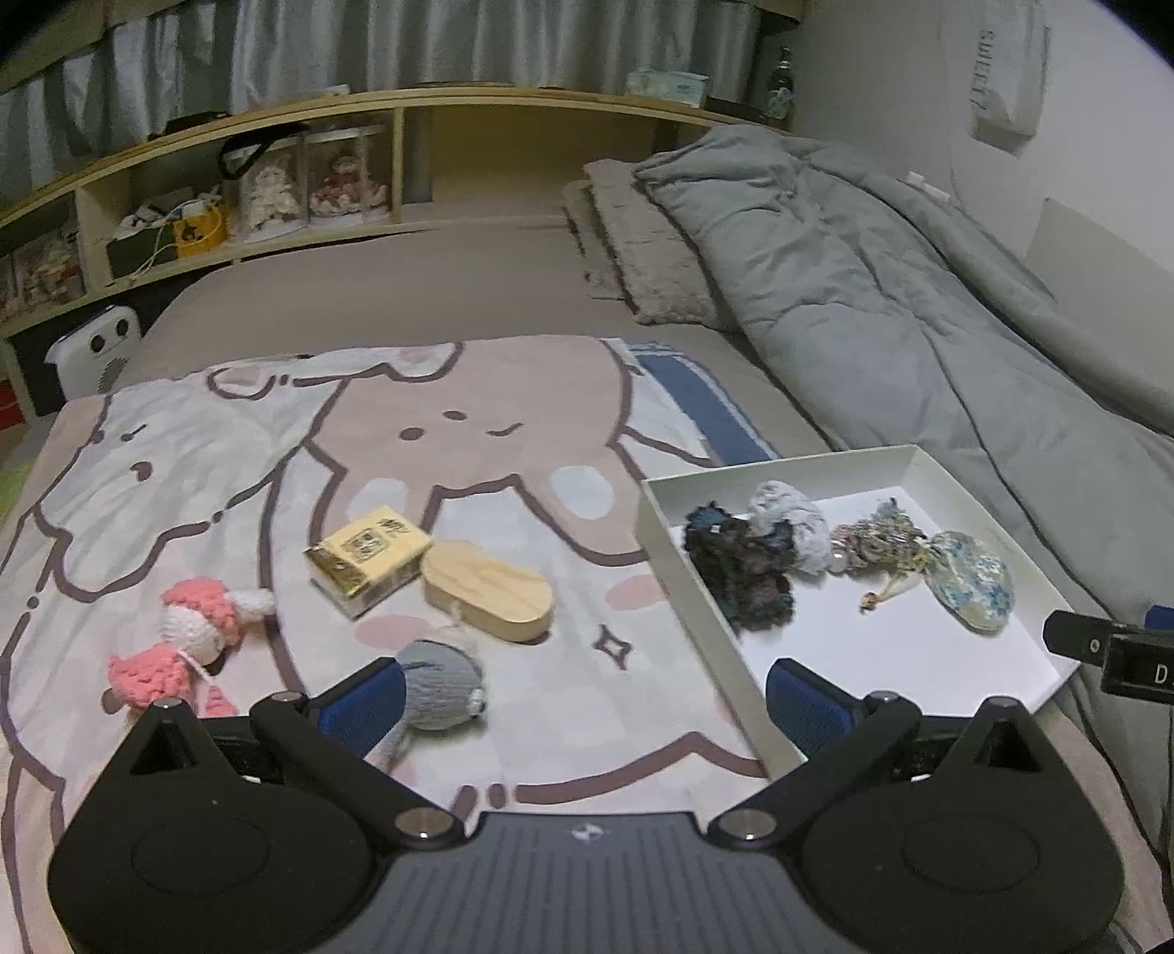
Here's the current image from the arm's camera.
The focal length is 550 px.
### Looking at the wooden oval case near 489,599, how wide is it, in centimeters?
approx. 4.8 centimeters

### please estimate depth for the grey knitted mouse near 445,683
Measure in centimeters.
approx. 26.4 centimeters

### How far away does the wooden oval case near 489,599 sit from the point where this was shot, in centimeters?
approx. 33.3 centimeters

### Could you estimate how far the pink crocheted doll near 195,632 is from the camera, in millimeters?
approx. 258 millimeters

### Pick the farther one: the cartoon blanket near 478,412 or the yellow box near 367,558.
the cartoon blanket

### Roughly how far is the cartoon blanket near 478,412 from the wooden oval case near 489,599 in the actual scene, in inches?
approx. 9.4 inches

